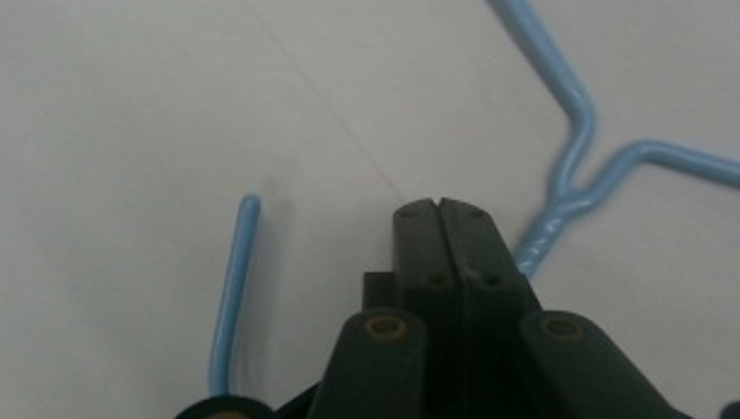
Is the spot at pixel (683, 379) at less than 40 mm from the camera?
Answer: no
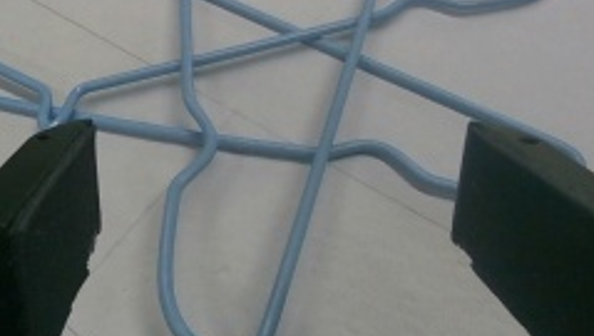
Is the spot at pixel (130, 195) at less than 300 mm from the camera?
Answer: yes
